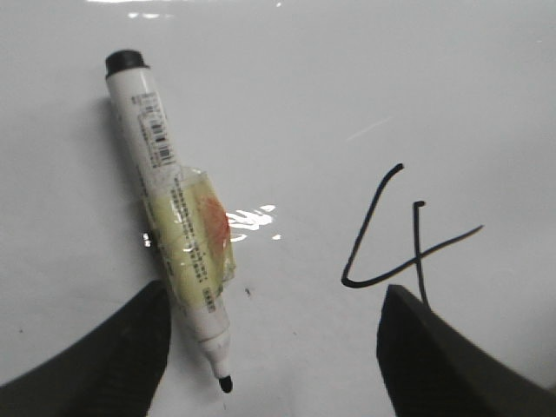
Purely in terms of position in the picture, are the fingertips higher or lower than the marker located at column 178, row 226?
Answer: Lower.
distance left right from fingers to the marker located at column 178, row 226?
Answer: 3.4 cm to the left.
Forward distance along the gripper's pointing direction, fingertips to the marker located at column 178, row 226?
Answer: Approx. 4.1 cm.
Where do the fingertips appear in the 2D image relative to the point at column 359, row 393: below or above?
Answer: Above.
